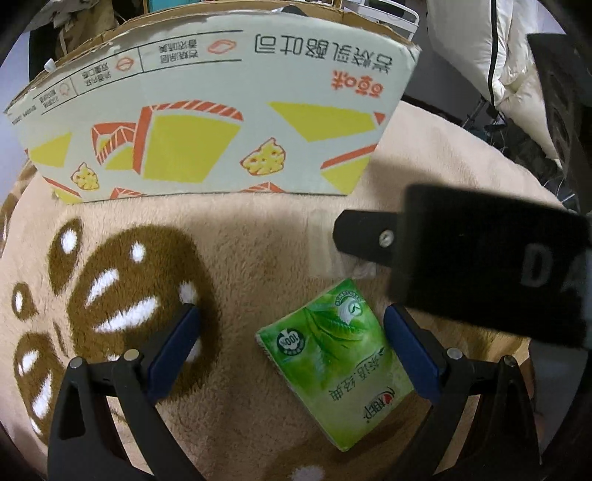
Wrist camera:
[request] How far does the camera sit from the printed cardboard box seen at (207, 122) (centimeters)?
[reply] 9.2
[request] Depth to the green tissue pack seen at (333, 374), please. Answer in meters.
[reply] 0.087
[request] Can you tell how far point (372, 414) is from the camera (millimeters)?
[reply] 81
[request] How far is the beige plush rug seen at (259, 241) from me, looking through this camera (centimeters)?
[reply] 13.5
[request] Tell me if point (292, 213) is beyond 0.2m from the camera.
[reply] No
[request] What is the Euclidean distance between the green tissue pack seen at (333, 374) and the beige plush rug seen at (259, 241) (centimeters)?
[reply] 8.5
